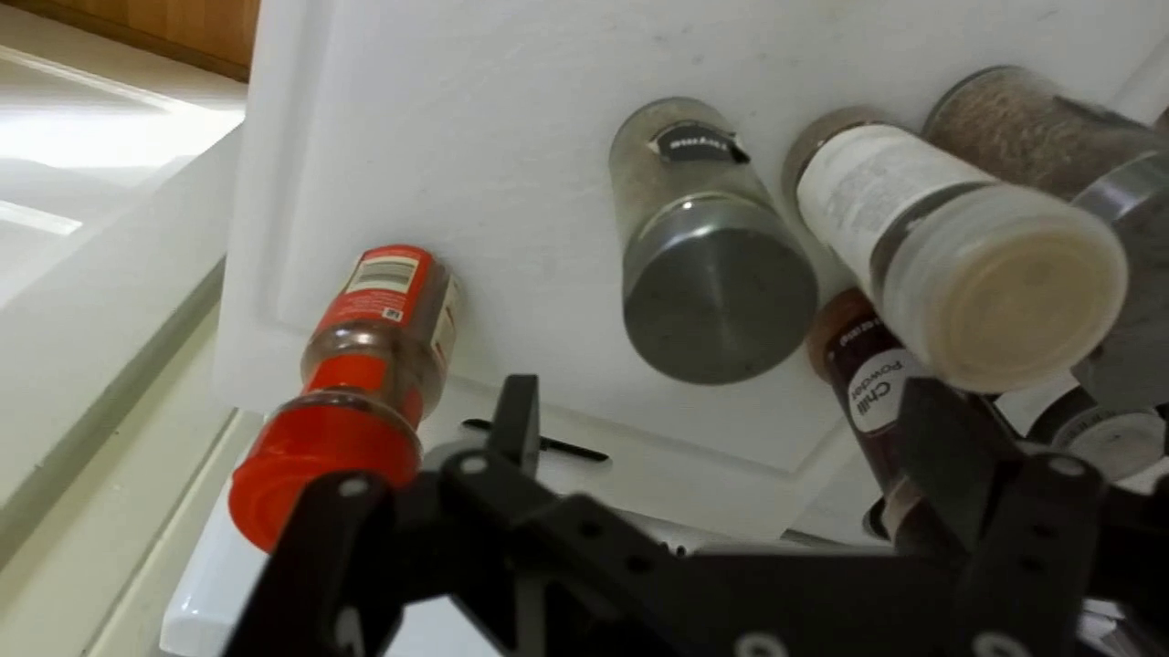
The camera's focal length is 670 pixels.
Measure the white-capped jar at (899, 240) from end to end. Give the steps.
Real size ≈ 9.6 cm
Edges: (785, 185), (1100, 338)
Apparent size = √((1100 - 785)² + (338 - 185)²) = 350 px
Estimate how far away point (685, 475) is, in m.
0.33
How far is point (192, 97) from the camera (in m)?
1.03
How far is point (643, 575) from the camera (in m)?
0.08
